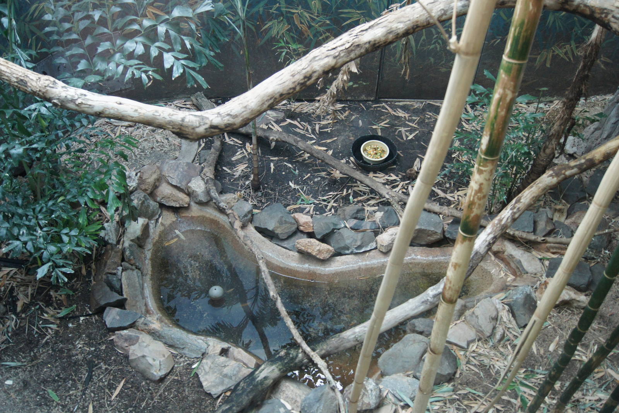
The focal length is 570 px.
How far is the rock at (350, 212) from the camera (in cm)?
311.6
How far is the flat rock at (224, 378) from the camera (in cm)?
252.0
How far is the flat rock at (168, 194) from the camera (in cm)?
316.9
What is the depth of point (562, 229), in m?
2.888
